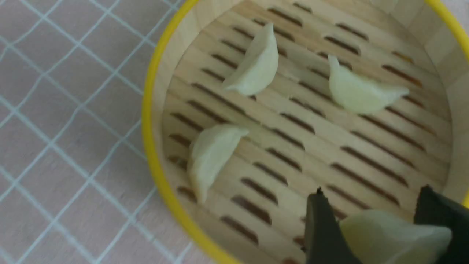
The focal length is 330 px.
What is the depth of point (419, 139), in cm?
22.7
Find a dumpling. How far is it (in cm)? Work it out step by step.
Location: (253, 75)
Edge pixels: (245, 54), (275, 75)
Size in pixels = √((275 − 245)² + (75 − 54)²) = 37 px
Actual size ≈ 2.8 cm
Depth = focal length × actual size / size in pixels = 330 × 2.8 / 37 = 25.0 cm
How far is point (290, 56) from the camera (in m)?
0.260
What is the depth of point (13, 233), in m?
0.272
